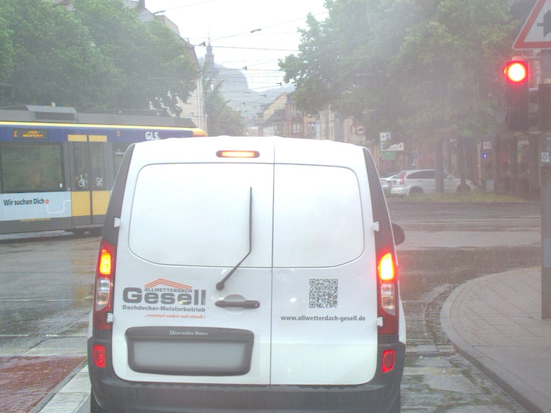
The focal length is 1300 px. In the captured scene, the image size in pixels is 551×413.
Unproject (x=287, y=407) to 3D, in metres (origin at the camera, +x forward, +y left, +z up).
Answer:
(6.70, -0.06, -1.03)

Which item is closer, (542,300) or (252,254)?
(252,254)

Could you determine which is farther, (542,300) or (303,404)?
(542,300)

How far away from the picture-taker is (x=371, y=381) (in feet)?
22.4

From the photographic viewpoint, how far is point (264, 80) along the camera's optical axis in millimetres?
6827

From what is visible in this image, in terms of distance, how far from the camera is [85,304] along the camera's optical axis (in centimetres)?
686

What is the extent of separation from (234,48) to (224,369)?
1682 mm

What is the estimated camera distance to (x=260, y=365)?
681cm

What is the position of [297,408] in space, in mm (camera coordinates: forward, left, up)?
(6793, -116, -1045)

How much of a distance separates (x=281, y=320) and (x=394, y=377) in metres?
0.67

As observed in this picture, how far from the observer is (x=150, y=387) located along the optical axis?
6.87 metres

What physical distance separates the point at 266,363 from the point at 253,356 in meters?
0.08

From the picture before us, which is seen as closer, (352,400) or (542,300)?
(352,400)

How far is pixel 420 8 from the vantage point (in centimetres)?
6253

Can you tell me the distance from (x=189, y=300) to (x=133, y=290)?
31cm

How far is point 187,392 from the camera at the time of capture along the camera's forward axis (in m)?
6.81

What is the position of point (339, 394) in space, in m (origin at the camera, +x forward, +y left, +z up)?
(6.82, -0.34, -0.98)

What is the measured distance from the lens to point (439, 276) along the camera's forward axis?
685 cm

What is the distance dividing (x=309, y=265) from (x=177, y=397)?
0.98 meters

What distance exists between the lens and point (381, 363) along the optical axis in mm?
6855

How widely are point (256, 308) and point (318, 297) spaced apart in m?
0.33
